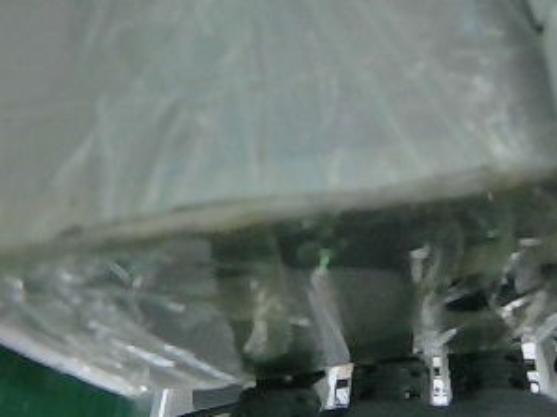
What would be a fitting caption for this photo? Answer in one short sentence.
A blurry close-up of a pale item covered in clear, shiny plastic above a gripper's dark fingers.

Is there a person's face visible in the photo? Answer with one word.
No

distance from camera to the wrap @ (455, 98)? Use m. Answer in a sentence.
The z-distance from the camera to the wrap @ (455, 98) is 0.084 meters.

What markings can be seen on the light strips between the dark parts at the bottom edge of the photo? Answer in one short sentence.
They have small black-and-white markings.

